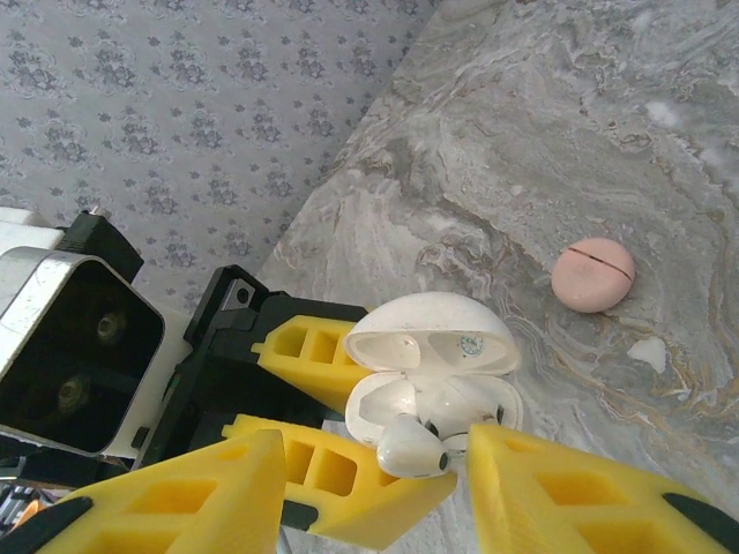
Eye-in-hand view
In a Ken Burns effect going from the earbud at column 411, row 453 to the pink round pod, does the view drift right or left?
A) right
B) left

A

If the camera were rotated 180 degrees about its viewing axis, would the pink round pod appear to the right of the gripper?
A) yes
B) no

B

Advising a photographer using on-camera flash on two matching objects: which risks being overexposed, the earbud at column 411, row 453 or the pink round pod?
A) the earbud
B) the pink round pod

A

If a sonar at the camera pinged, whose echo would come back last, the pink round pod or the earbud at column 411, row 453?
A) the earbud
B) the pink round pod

B

